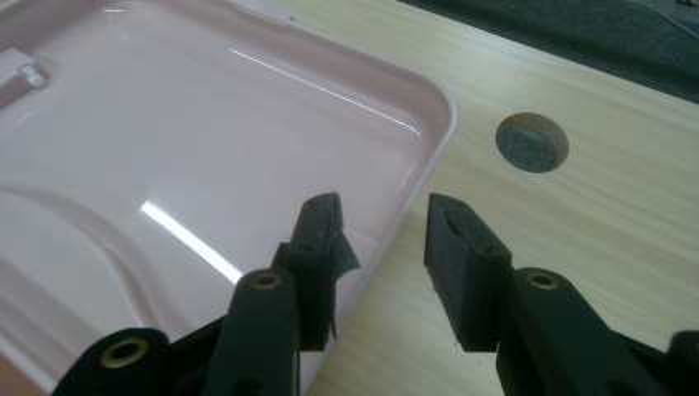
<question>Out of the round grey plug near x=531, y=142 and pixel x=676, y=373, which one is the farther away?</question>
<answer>The round grey plug near x=531, y=142</answer>
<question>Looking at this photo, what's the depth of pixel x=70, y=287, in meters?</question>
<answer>Approx. 0.212 meters</answer>
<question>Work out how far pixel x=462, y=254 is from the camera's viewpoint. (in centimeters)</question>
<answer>Approx. 7.6 centimeters</answer>
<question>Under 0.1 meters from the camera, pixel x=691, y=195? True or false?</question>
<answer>False</answer>
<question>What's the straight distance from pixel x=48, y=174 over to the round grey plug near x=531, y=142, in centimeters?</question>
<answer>Approx. 34.5 centimeters</answer>
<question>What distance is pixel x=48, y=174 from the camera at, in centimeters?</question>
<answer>Approx. 24.5 centimeters</answer>
